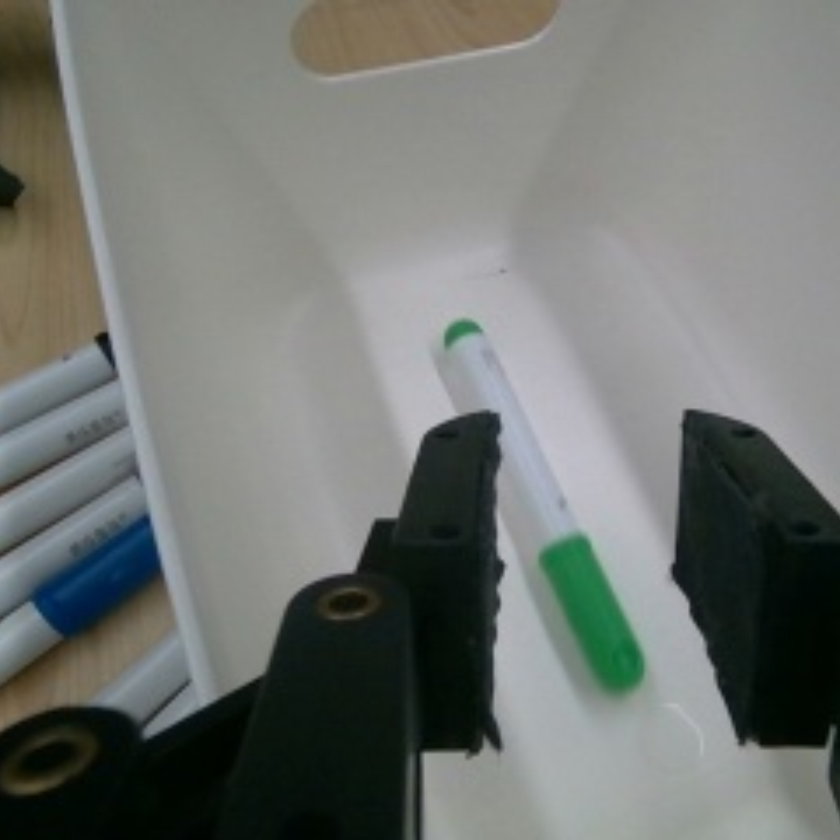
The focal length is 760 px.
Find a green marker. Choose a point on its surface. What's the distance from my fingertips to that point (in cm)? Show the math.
Where the fingertips would meet: pixel (584, 464), depth: about 11.2 cm
Green marker: pixel (544, 526), depth: about 23.9 cm
Forward = object depth - fingertip depth = 23.9 - 11.2 = 12.7 cm
Right of the fingertips: about -0.2 cm
Down from the fingertips: about 2.7 cm
Total distance = sqrt(forward^2 + right^2 + down^2) = sqrt(12.7^2 + (-0.2)^2 + 2.7^2) = 13.0 cm
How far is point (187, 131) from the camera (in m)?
0.204
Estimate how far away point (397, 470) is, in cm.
25.7
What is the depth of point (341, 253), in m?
0.280
